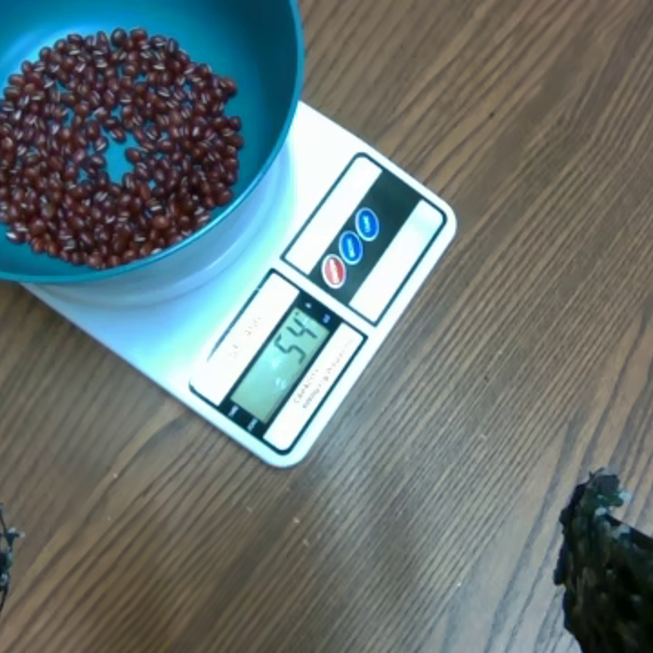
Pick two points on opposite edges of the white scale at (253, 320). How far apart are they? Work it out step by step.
True size ≈ 15.0 cm
Opposite edges: (157, 382), (341, 129)
Size in pixels = √((341 − 157)² + (382 − 129)²) = 313 px
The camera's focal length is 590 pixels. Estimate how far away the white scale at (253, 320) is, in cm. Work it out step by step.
Depth = focal length × true size / size in pixels = 590 × 15.0 / 313 = 28.3 cm
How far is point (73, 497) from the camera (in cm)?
27.5
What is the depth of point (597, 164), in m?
0.31
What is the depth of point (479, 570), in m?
0.27
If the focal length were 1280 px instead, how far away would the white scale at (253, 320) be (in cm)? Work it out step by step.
Depth = focal length × true size / size in pixels = 1280 × 15.0 / 313 = 61.3 cm
